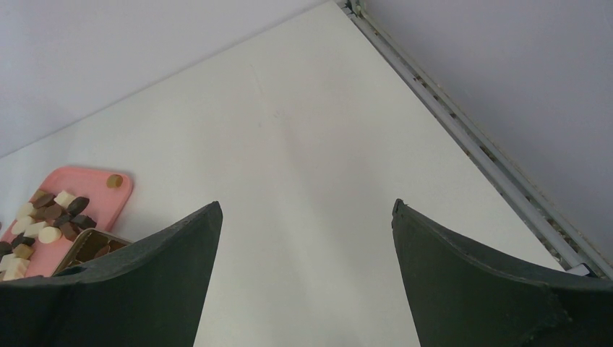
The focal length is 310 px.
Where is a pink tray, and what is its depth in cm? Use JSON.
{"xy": [82, 181], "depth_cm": 57.9}
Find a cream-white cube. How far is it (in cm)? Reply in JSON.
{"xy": [35, 228], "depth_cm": 52.6}
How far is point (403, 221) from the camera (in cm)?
13.0
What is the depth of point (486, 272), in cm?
7.1
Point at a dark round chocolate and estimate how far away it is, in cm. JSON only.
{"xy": [79, 202], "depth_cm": 53.8}
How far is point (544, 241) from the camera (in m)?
0.372
